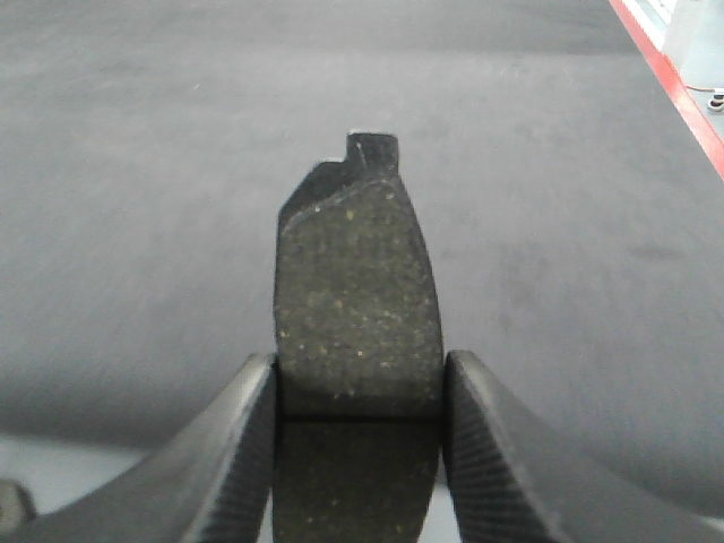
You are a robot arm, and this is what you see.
<question>Which has more distance from the camera: point (582, 206) or point (273, 380)?</question>
<answer>Point (582, 206)</answer>
<question>How far away from the viewer does point (108, 393) sit? A rough figure will do.</question>
<answer>0.39 m</answer>
<question>Next, the distance between point (301, 172) and point (376, 230). A rough figure will do.</question>
<answer>0.49 m</answer>
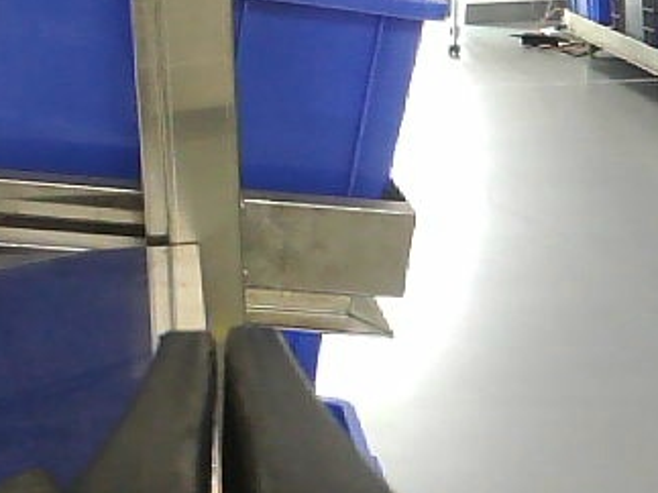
<question>Which has more distance from the camera: point (439, 400) or point (257, 198)?</question>
<answer>Point (439, 400)</answer>
<question>How far away from the viewer does point (88, 255) sit? A rough figure will do.</question>
<answer>0.65 m</answer>
<question>Next, the distance between point (400, 88) and point (530, 247). A rough figure will do.</question>
<answer>2.17 m</answer>
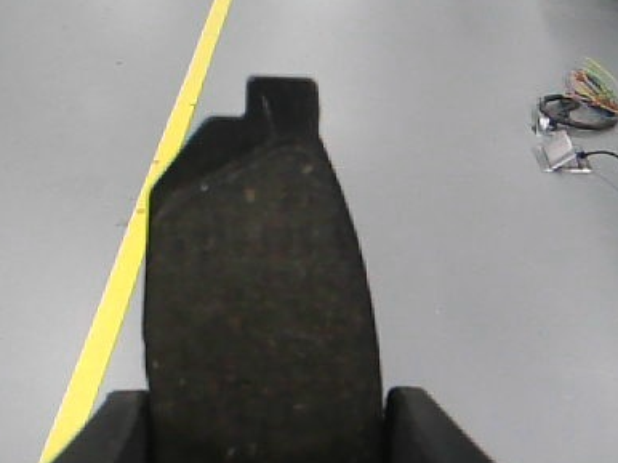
<question>Which has more distance from the camera: point (527, 404) or point (450, 202)?</question>
<answer>Point (450, 202)</answer>
<question>How far away from the viewer does point (298, 239) sit? A rough figure will do.</question>
<answer>0.15 m</answer>
<question>Next, the distance between point (386, 98) and point (393, 143). A rough figure will do.</question>
<answer>0.22 m</answer>
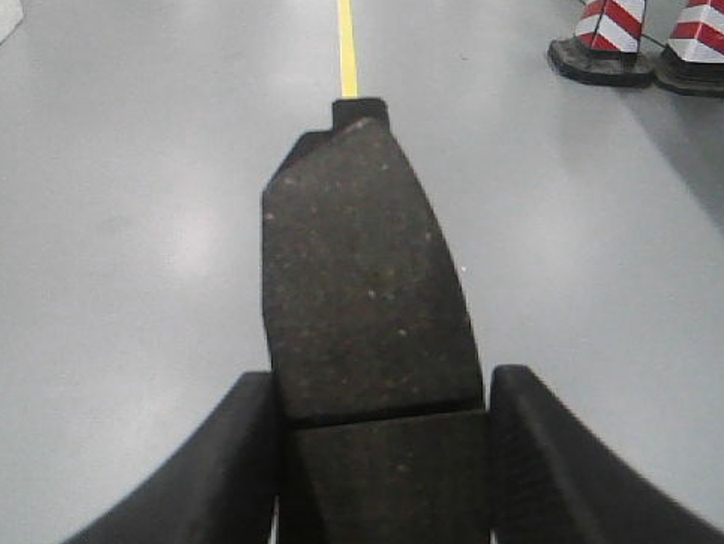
<question>Which has more distance from the camera: point (245, 98) or point (561, 372)?</question>
<answer>Point (245, 98)</answer>
<question>How far away from the viewer does point (723, 47) sit? A rough figure will do.</question>
<answer>2.75 m</answer>
<question>Next, the distance between point (591, 111) and point (585, 107). A rough figure will do.</question>
<answer>0.03 m</answer>
